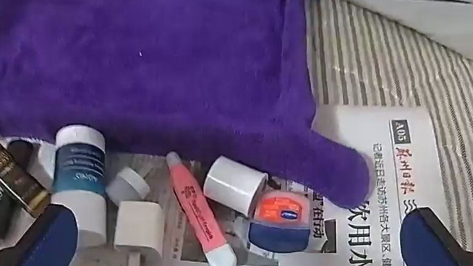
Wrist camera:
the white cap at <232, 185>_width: 3 centimeters
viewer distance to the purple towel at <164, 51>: 32 centimeters
